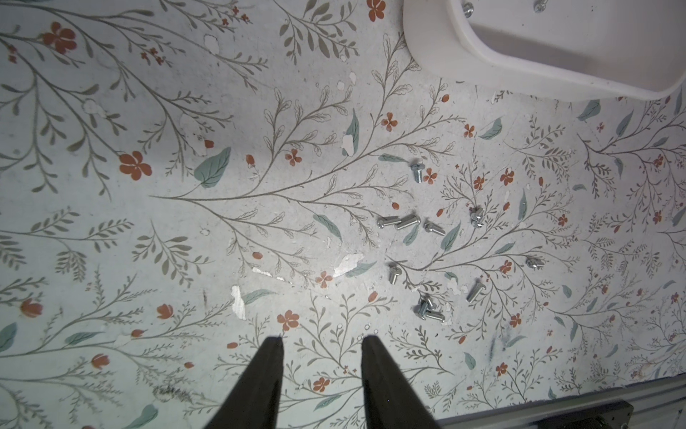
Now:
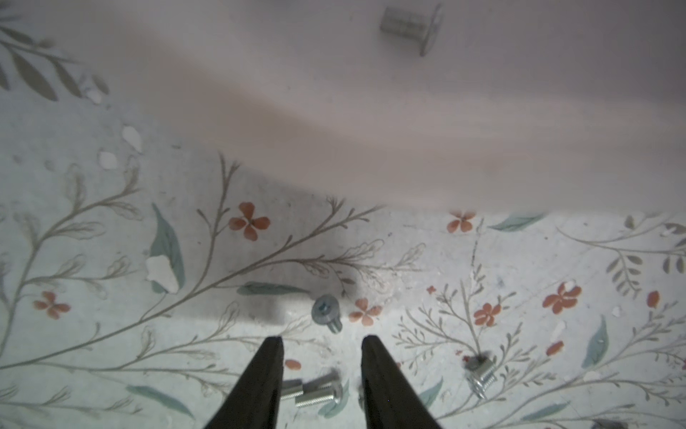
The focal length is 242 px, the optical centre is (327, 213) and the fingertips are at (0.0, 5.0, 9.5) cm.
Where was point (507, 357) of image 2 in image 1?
[487, 209]
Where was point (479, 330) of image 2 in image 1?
[476, 192]
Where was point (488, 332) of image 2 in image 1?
[479, 193]
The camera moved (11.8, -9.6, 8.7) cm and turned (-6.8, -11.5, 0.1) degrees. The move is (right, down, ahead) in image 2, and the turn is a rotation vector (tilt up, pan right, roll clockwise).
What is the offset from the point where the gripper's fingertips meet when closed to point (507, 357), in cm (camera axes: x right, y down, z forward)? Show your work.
In image 1: (487, 209)
Lens distortion: small
Without the rotation = (487, 209) rotated by (6.8, 11.5, -0.1) degrees = (571, 176)
Disparity in y = 176 - 357 = -181 px
Pixels from centre = 176 - 213 = -37 px
Depth = (focal length × move down - pixels from centre × move ahead) / disparity = (242 × (-9.6) - (-37) × 8.7) / (-181) = (-2323.2 - (-321.9)) / (-181) = -2001.3 / (-181) = 11.1 cm
Right of the camera ≈ 8.4 cm
Down from the camera ≈ 6.3 cm
Offset = (right, down, depth) - fingertips = (8.4, 6.3, 11.1) - (0.0, 5.0, 9.5) = (8.4, 1.3, 1.6) cm
Would closing now pinch that exact spot? no
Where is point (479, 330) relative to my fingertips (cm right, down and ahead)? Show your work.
In image 1: (476, 192)
Lens distortion: small
Without the rotation = (476, 192) rotated by (6.8, 11.5, -0.1) degrees = (558, 156)
Disparity in y = 156 - 330 = -174 px
Pixels from centre = 156 - 213 = -57 px
Depth = (focal length × move down - pixels from centre × move ahead) / disparity = (242 × (-9.6) - (-57) × 8.7) / (-174) = (-2323.2 - (-495.9)) / (-174) = -1827.3 / (-174) = 10.5 cm
Right of the camera ≈ 6.7 cm
Down from the camera ≈ 4.8 cm
Offset = (right, down, depth) - fingertips = (6.7, 4.8, 10.5) - (0.0, 5.0, 9.5) = (6.7, -0.2, 1.0) cm
Would closing now pinch that exact spot? no
